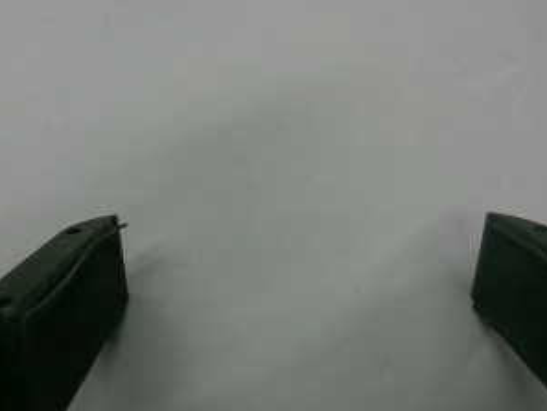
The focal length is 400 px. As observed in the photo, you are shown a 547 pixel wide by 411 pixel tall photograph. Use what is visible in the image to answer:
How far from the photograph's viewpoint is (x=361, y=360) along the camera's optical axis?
0.307 ft

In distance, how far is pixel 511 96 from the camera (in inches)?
5.21

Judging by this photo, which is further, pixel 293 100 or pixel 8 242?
pixel 293 100

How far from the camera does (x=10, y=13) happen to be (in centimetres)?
14.4

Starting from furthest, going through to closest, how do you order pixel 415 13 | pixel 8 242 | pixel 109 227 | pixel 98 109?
pixel 415 13
pixel 98 109
pixel 8 242
pixel 109 227

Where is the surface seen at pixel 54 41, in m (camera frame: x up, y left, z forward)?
(0.057, 0.077, 0.138)

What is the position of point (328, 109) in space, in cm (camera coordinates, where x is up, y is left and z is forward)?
(3.0, -1.7, 12.7)

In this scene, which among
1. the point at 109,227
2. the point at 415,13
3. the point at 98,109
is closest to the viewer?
the point at 109,227

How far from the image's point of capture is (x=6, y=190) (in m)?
0.111

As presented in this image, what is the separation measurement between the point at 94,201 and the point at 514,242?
10.1 centimetres

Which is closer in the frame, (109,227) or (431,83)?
(109,227)

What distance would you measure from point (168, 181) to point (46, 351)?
0.061 metres

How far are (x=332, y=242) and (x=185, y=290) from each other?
0.040 meters

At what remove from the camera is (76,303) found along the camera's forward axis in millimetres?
68

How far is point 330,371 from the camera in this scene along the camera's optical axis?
9.2 centimetres

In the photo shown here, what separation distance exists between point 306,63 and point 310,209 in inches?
2.17

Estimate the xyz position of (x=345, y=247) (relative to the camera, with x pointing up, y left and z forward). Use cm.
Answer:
(-1.1, -1.9, 10.6)

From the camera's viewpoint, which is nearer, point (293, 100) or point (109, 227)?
point (109, 227)

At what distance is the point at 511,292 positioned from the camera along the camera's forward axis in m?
0.077

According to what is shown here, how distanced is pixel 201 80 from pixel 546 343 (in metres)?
0.114

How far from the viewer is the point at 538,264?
6.9cm

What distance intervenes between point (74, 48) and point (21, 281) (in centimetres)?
10.4

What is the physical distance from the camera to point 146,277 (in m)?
0.101
